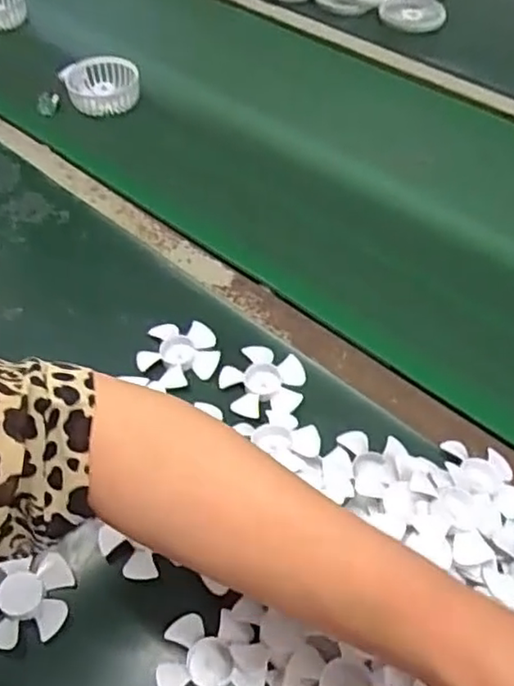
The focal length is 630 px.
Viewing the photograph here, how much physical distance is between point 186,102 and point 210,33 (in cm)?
20.1

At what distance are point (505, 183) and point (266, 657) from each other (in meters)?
0.592

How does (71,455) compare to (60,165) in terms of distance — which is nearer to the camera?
(71,455)

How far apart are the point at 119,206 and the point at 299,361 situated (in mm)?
279

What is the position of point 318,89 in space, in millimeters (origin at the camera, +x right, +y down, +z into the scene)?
(79, -329, 882)

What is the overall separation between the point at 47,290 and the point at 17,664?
0.338 m

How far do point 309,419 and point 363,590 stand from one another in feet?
0.880

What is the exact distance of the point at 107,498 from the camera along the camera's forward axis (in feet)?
0.999

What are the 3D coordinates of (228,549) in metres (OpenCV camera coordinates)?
(-0.013, 0.096, 0.284)

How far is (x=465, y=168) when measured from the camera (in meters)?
0.770

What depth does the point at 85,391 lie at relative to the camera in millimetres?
315

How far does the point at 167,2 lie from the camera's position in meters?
1.023

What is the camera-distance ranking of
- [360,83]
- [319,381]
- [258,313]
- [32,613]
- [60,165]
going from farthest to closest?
[360,83]
[60,165]
[258,313]
[319,381]
[32,613]

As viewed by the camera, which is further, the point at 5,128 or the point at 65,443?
the point at 5,128

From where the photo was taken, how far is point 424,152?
0.785m

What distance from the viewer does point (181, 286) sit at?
61.3 centimetres

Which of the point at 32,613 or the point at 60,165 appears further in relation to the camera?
the point at 60,165

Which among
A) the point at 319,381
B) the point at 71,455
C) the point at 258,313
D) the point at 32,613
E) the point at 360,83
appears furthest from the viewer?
the point at 360,83

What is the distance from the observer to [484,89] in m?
0.827

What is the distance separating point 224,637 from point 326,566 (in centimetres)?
18.5

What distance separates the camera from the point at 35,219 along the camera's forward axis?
2.215ft

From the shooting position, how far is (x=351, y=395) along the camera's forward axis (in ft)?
1.755

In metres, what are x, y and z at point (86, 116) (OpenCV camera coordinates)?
(-0.211, -0.274, 0.797)
